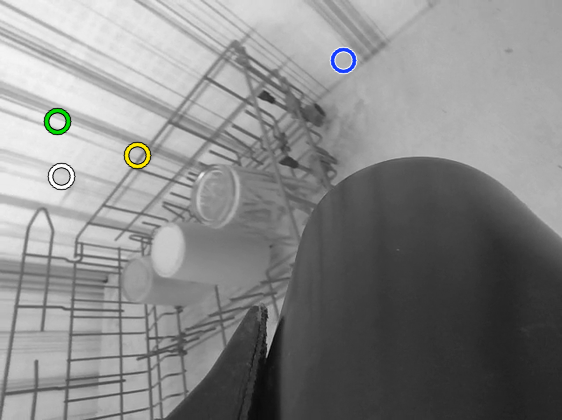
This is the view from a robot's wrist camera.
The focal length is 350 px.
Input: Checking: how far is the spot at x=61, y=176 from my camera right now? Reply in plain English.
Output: It's roughly 23.7 inches from the lens.
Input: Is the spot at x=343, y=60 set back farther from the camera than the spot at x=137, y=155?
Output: no
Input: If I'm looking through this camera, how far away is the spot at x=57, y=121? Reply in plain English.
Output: I'd estimate 19.7 inches.
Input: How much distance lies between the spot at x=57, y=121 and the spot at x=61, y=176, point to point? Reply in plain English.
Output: I'd say 5.4 inches.
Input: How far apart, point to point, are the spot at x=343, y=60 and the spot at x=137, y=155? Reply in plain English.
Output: 14.6 inches
